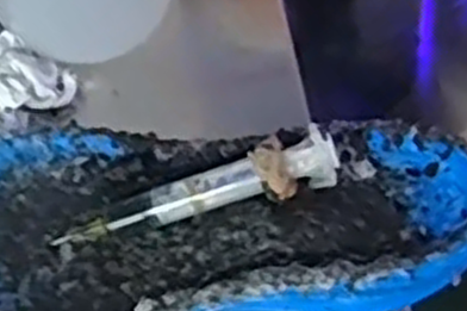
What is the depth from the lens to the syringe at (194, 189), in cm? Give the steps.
Edges: (51, 246), (336, 151)
Actual span across the view ≈ 13.3 cm
Apparent span = sqrt((336 - 51)^2 + (246 - 151)^2) = 300 px
Focal length ≈ 900 px
Distance from the camera = focal length * actual span / apparent span = 900 * 13.3 / 300 = 39.9 cm
